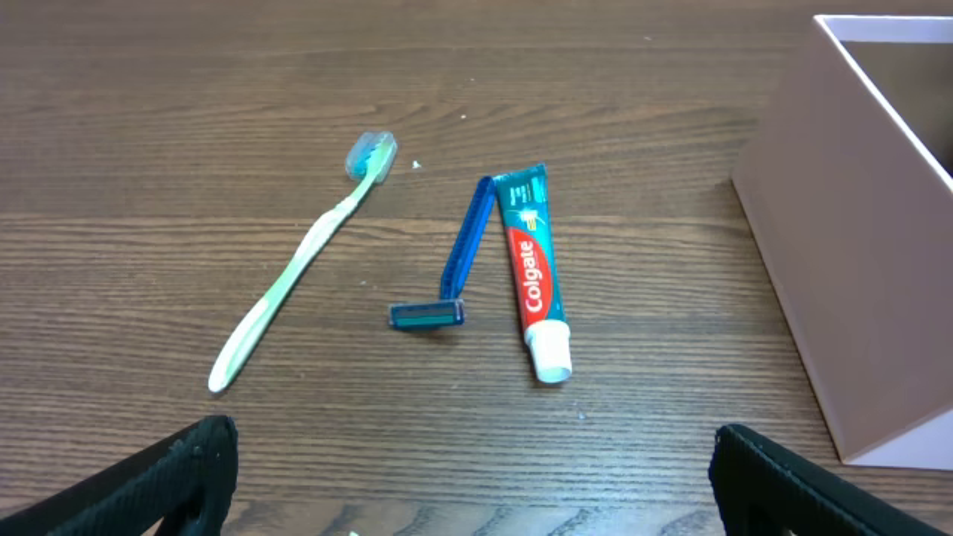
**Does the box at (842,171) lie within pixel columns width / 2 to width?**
yes

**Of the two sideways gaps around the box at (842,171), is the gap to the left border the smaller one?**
no

